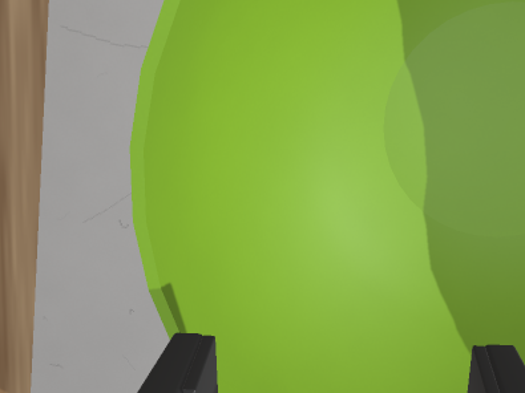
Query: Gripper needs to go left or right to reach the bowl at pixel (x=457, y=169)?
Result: right
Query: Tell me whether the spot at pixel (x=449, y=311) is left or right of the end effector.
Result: right
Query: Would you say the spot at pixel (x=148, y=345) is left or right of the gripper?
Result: left
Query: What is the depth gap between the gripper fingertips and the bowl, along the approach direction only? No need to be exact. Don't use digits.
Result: one hundred fifteen millimetres
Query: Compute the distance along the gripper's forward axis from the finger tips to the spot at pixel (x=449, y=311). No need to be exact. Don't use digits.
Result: one hundred two millimetres
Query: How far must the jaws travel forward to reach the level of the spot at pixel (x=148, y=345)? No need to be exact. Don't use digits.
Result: one hundred eighteen millimetres
